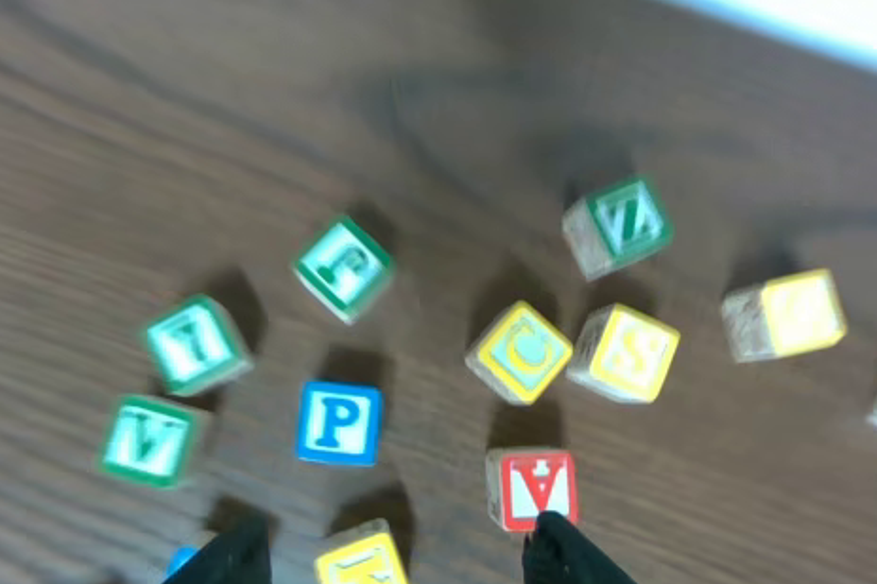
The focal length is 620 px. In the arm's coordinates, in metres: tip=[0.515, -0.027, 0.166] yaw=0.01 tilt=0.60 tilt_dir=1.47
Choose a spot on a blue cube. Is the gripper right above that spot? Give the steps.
Blue cube: pixel (341, 407)
Going straight down, the gripper lands at: (362, 469)
Gap right in the image ≈ -0.009 m
Gap up in the image ≈ 0.024 m
Image right, in the arm's axes = (cos(yaw), sin(yaw)) = (cos(0.01), sin(0.01)) = (1.000, 0.010)
Image up, in the arm's axes = (-sin(yaw), cos(yaw)) = (-0.010, 1.000)
Move = gap right × image right + gap up × image up = -0.009 × (1.000, 0.010) + 0.024 × (-0.010, 1.000) = (-0.009, 0.024) m
Target = tip + move = (0.515, -0.027) + (-0.009, 0.024) = (0.506, -0.003) m
Distance to move = √((-0.009)² + 0.024²) = 0.026 m
Lined up (within 0.02 m)? 0.026 ≥ 0.02, so no
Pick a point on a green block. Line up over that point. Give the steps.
Green block: pixel (155, 433)
Going straight down, the gripper lands at: (362, 469)
Gap right in the image ≈ -0.079 m
Gap up in the image ≈ 0.013 m
Image right, in the arm's axes = (cos(yaw), sin(yaw)) = (cos(0.01), sin(0.01)) = (1.000, 0.010)
Image up, in the arm's axes = (-sin(yaw), cos(yaw)) = (-0.010, 1.000)
Move = gap right × image right + gap up × image up = -0.079 × (1.000, 0.010) + 0.013 × (-0.010, 1.000) = (-0.079, 0.012) m
Target = tip + move = (0.515, -0.027) + (-0.079, 0.012) = (0.436, -0.015) m
Distance to move = √((-0.079)² + 0.012²) = 0.080 m
Lined up before the move (within 0.02 m)? 0.080 ≥ 0.02, so no
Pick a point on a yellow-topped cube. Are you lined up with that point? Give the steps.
Yellow-topped cube: pixel (516, 358)
Going straight down, the gripper lands at: (362, 469)
Gap right in the image ≈ 0.060 m
Gap up in the image ≈ 0.044 m
Image right, in the arm's axes = (cos(yaw), sin(yaw)) = (cos(0.01), sin(0.01)) = (1.000, 0.010)
Image up, in the arm's axes = (-sin(yaw), cos(yaw)) = (-0.010, 1.000)
Move = gap right × image right + gap up × image up = 0.060 × (1.000, 0.010) + 0.044 × (-0.010, 1.000) = (0.060, 0.045) m
Target = tip + move = (0.515, -0.027) + (0.060, 0.045) = (0.575, 0.018) m
Distance to move = √(0.060² + 0.045²) = 0.075 m
Lined up (within 0.02 m)? 0.075 ≥ 0.02, so no
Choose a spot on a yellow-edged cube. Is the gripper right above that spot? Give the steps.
Yellow-edged cube: pixel (626, 346)
Going straight down, the gripper lands at: (362, 469)
Gap right in the image ≈ 0.105 m
Gap up in the image ≈ 0.049 m
Image right, in the arm's axes = (cos(yaw), sin(yaw)) = (cos(0.01), sin(0.01)) = (1.000, 0.010)
Image up, in the arm's axes = (-sin(yaw), cos(yaw)) = (-0.010, 1.000)
Move = gap right × image right + gap up × image up = 0.105 × (1.000, 0.010) + 0.049 × (-0.010, 1.000) = (0.105, 0.050) m
Target = tip + move = (0.515, -0.027) + (0.105, 0.050) = (0.620, 0.023) m
Distance to move = √(0.105² + 0.050²) = 0.116 m
Lined up (within 0.02 m)? 0.116 ≥ 0.02, so no
